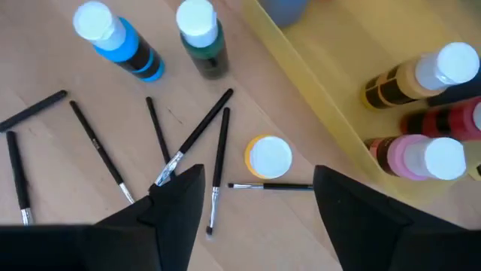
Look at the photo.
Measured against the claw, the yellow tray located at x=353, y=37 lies right.
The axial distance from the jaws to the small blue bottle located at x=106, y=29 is 0.09 meters.
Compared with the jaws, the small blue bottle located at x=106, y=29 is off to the left.
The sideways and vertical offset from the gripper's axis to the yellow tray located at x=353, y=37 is 0.11 meters right and 0.06 meters up.
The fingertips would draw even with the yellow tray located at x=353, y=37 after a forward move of 0.19 meters.
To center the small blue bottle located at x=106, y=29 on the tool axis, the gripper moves 0.10 meters left and 0.06 meters up.
